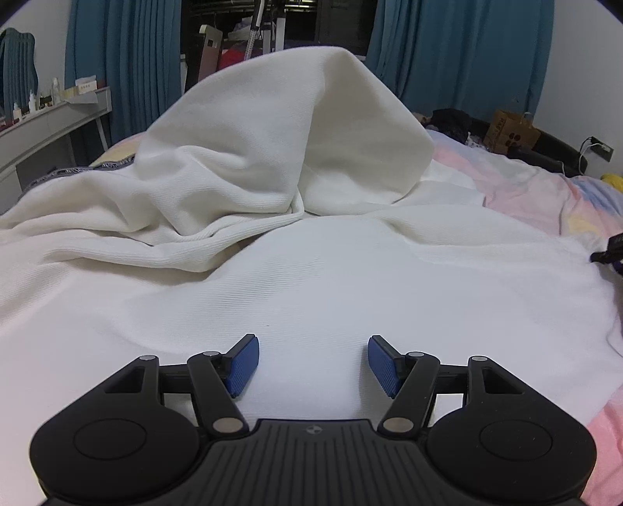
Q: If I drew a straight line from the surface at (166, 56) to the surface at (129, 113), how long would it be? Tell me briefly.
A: Best guess: 42.9 centimetres.
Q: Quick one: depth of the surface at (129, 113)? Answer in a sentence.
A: The surface at (129, 113) sits about 133.7 centimetres away.
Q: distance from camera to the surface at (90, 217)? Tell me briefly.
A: About 19.9 centimetres from the camera.
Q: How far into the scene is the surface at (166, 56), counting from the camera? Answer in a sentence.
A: It's about 116.9 centimetres away.
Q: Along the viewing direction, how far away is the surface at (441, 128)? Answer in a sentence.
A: The camera is 129.6 centimetres from the surface at (441, 128).
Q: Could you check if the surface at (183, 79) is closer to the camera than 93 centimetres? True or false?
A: False
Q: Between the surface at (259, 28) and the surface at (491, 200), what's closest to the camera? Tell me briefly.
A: The surface at (491, 200), I think.
